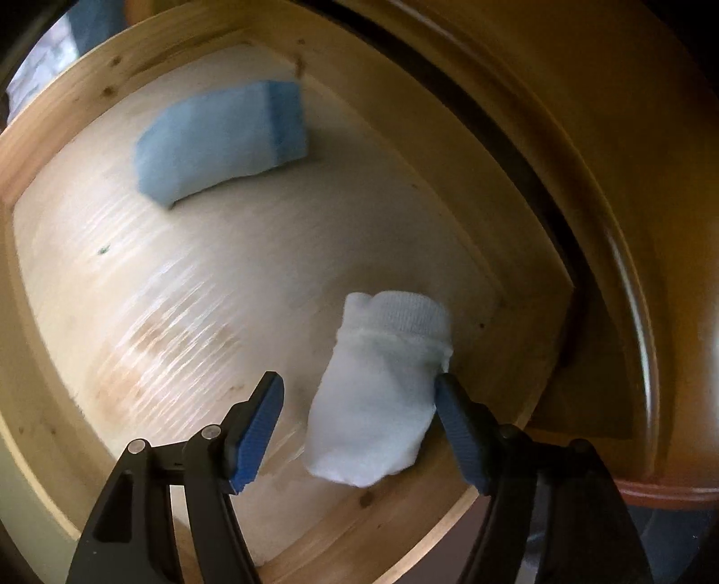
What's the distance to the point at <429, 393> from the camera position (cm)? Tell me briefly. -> The camera is 11.2 centimetres from the point at <429, 393>.
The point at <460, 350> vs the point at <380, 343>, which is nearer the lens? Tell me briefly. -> The closer one is the point at <380, 343>.
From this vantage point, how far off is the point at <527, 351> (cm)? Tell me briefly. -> Somewhere near 13.8 centimetres.
